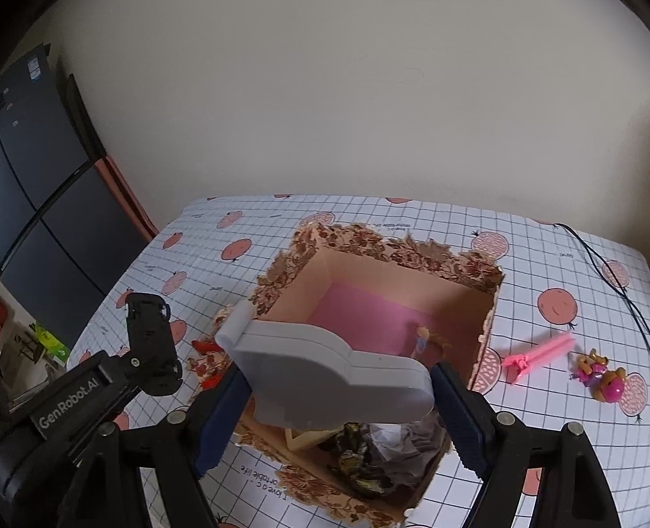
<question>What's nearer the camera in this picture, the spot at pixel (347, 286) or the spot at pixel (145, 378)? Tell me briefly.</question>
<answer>Should be the spot at pixel (145, 378).</answer>
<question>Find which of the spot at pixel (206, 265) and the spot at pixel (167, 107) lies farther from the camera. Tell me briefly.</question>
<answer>The spot at pixel (167, 107) is the more distant one.</answer>
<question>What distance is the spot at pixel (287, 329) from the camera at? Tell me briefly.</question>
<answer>Roughly 10.2 centimeters.</answer>
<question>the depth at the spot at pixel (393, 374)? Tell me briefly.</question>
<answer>About 9.7 centimeters.</answer>
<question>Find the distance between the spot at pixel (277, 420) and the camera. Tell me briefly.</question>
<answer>It's 11.6 centimeters away.</answer>
